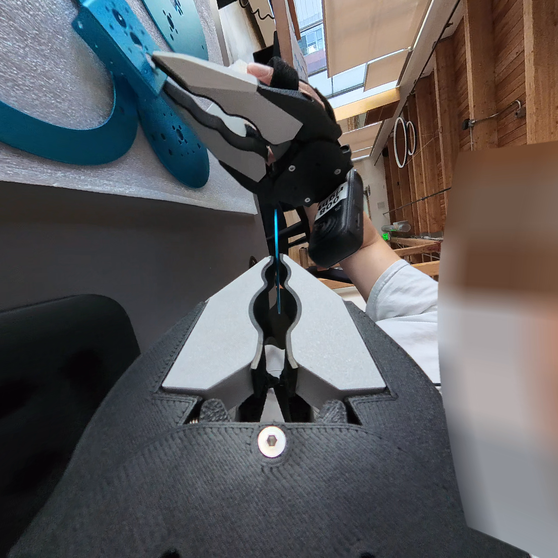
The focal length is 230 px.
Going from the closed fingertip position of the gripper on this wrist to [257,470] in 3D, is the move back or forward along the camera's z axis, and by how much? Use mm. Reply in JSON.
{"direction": "back", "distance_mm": 107}

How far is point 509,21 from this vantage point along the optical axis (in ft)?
10.56

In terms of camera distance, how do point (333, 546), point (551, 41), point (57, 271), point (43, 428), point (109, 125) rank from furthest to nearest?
1. point (551, 41)
2. point (109, 125)
3. point (57, 271)
4. point (43, 428)
5. point (333, 546)

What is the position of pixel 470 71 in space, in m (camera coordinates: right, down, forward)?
(3.036, -3.284, 3.703)

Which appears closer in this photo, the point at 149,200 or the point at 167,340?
the point at 167,340

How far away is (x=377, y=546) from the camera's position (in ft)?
0.12

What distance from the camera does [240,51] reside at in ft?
9.19

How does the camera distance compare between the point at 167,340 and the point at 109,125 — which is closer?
the point at 167,340

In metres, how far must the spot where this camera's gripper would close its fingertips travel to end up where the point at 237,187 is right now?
0.17

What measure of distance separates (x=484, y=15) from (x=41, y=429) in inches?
243.69

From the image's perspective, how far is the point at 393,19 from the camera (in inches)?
159.71

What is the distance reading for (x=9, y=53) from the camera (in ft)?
0.29

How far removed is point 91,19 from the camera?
114 mm

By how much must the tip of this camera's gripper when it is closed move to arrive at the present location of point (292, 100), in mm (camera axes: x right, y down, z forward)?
(10, -108, 8)

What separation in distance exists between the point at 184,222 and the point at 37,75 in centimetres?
9.8

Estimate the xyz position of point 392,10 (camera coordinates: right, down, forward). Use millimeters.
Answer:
(1885, -4468, 3889)

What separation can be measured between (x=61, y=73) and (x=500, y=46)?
577.7 cm

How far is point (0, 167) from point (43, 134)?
0.077ft

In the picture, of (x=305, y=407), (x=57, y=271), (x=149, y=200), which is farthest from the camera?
(x=305, y=407)

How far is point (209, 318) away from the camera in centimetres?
8.8

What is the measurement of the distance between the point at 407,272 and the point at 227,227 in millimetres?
295

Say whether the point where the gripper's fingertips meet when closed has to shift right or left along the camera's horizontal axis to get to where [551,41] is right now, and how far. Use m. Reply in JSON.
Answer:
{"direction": "right", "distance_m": 2.983}

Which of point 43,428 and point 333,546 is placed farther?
point 43,428

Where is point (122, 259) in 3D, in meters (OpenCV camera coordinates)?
(-0.084, -0.011, 0.125)

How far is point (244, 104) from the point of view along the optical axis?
0.528ft

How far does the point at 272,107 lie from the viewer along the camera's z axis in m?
0.16

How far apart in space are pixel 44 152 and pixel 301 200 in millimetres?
187
